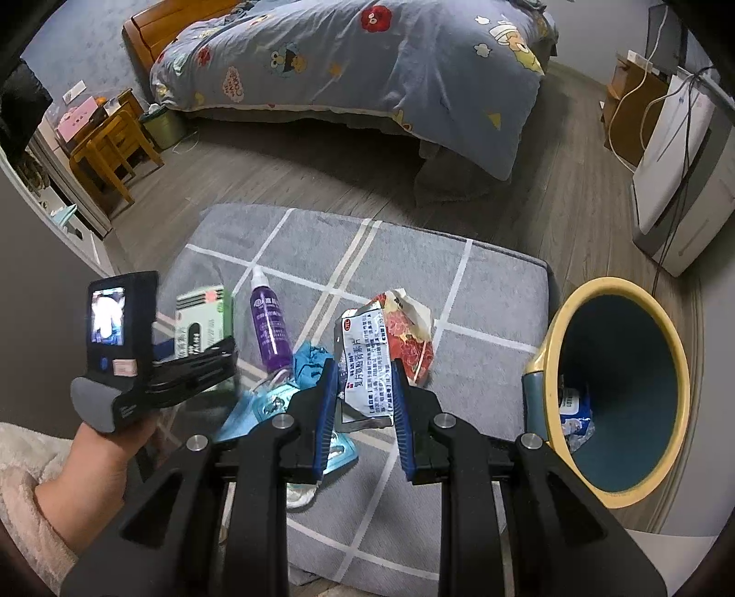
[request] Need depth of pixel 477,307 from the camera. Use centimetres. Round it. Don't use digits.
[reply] Twenty-eight centimetres.
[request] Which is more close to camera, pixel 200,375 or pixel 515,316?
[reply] Pixel 200,375.
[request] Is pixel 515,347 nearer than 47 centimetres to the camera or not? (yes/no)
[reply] Yes.
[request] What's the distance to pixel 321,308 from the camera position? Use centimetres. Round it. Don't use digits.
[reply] Thirty-one centimetres.
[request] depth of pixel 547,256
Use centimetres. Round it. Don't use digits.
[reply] Fifty-six centimetres.
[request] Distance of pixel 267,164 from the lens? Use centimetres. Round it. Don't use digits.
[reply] Eighty-five centimetres.
